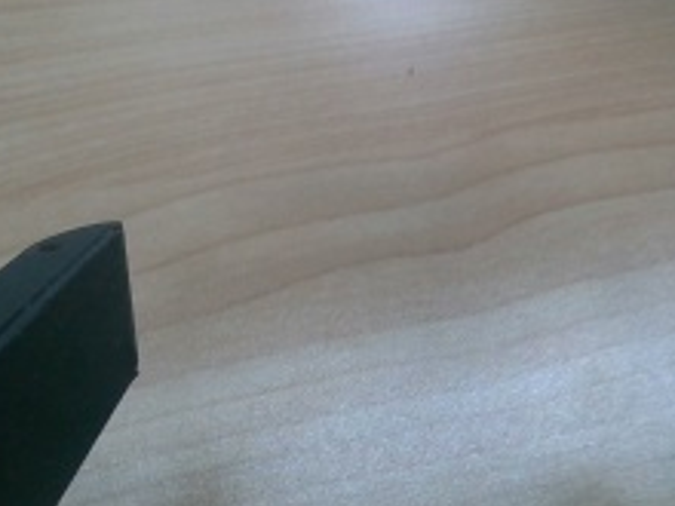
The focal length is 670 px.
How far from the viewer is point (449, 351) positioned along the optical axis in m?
0.133

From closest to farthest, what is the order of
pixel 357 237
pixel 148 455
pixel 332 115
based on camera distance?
pixel 148 455, pixel 357 237, pixel 332 115

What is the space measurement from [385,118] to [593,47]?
66 mm

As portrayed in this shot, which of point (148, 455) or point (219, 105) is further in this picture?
point (219, 105)

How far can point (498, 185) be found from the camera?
0.155 m

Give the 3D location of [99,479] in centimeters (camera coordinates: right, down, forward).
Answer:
(-4.2, 4.0, 12.1)

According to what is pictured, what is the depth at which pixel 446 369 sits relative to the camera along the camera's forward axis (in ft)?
0.429

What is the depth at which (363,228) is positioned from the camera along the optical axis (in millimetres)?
149

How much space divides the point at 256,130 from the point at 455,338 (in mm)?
72

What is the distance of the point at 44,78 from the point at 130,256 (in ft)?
0.215

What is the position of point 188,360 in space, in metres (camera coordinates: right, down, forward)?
(-0.029, 0.021, 0.133)

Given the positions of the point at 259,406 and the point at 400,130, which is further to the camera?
the point at 400,130

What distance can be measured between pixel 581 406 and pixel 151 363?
83 millimetres

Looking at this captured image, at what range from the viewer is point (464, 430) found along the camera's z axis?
0.124 m

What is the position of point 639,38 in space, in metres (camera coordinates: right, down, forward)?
(0.087, -0.062, 0.183)

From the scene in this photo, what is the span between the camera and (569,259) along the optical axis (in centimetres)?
14.4

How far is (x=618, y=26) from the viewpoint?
0.186 m

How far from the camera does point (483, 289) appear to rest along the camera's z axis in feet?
0.459

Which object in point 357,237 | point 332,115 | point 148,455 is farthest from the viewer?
point 332,115

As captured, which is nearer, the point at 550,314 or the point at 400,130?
the point at 550,314

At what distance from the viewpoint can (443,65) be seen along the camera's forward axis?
0.178 m

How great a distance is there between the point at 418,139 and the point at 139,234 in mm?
70

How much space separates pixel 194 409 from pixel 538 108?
0.111 metres
